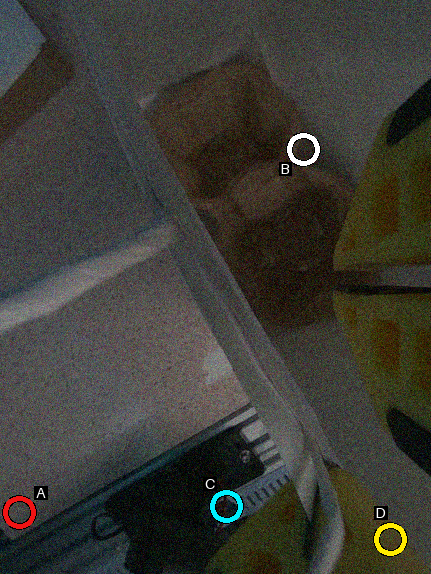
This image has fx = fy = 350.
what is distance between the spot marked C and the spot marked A Roughly 0.266 meters.
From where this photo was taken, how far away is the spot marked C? 0.440 meters.
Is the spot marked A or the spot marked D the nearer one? The spot marked D is nearer.
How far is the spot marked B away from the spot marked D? About 0.305 meters apart.
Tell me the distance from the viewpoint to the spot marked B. 0.319 meters from the camera.
